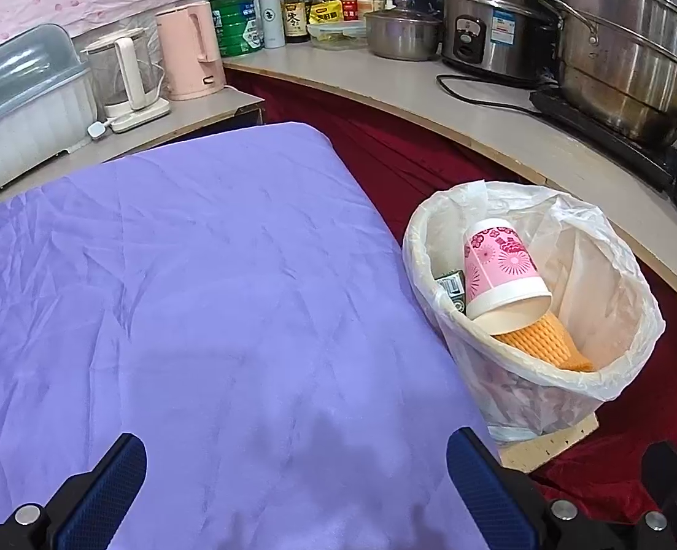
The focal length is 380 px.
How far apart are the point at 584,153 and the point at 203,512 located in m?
0.652

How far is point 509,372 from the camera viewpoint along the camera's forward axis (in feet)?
0.801

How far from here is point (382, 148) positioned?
705 mm

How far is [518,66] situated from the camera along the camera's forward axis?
2.173ft

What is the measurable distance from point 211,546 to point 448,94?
0.703m

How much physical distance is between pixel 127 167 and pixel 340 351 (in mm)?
437

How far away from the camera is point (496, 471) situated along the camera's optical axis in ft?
0.271

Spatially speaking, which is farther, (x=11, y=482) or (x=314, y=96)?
(x=314, y=96)

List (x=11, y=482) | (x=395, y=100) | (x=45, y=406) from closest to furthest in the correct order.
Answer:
1. (x=11, y=482)
2. (x=45, y=406)
3. (x=395, y=100)

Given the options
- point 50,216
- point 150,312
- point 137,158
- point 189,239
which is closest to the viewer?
point 150,312

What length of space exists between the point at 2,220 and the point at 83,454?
45.5 cm

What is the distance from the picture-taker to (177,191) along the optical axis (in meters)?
0.429

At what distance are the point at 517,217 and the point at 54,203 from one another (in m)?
0.610

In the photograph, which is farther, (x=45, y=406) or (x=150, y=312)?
(x=150, y=312)

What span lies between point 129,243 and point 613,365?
1.529 ft

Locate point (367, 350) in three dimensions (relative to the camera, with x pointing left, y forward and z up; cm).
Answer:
(-2.2, 27.6, -5.6)

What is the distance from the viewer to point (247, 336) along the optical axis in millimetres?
279

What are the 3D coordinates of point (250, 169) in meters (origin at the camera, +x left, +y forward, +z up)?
(0.109, 0.462, 0.137)

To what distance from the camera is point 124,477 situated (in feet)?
0.265

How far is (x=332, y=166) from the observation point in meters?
0.470

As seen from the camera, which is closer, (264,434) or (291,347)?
(264,434)

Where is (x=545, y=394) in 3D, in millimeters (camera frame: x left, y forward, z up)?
(-162, 248, -84)

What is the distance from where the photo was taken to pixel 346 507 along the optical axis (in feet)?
0.636
